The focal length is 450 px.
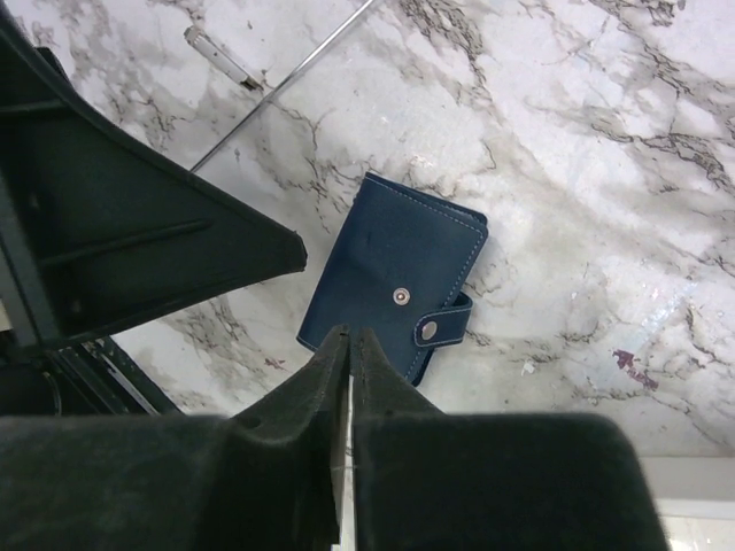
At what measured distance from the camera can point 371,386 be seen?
0.093 m

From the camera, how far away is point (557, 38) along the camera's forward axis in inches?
9.09

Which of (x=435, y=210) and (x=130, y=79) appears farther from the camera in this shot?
(x=130, y=79)

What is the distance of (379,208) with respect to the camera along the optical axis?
246 mm

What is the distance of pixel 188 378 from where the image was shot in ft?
1.018

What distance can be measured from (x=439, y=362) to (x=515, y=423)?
22.7cm

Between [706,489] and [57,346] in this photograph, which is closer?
[57,346]

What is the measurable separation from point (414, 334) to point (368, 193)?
0.081 metres

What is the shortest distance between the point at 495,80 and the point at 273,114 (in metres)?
0.136

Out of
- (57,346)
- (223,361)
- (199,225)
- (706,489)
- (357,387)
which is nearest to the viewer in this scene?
(357,387)

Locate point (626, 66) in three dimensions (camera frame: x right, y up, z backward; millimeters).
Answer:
(127, 106, -221)

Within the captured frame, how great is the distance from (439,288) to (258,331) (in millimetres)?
125

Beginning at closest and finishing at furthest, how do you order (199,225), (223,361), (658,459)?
(199,225), (658,459), (223,361)

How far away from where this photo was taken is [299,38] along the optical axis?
278 mm

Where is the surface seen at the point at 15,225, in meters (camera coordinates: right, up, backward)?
(-0.090, 0.013, -0.112)

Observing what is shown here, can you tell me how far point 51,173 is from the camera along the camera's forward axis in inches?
4.89

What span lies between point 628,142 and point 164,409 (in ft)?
1.092

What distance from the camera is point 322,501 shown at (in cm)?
7.7

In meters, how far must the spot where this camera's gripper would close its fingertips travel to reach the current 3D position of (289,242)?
0.043

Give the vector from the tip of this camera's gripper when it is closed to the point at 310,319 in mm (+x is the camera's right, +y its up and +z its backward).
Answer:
(-29, -4, -110)

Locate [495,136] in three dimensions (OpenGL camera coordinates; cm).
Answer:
(6.7, 7.7, -24.2)

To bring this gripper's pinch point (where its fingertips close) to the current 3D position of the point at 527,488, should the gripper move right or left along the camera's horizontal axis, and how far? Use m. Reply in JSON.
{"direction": "right", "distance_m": 0.016}

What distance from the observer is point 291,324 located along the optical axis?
0.284 metres

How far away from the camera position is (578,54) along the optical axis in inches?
8.98

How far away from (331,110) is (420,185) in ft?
0.240

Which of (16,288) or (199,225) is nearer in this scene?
(16,288)

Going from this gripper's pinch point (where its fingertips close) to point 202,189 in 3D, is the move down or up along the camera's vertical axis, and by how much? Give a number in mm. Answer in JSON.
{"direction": "up", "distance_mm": 48}
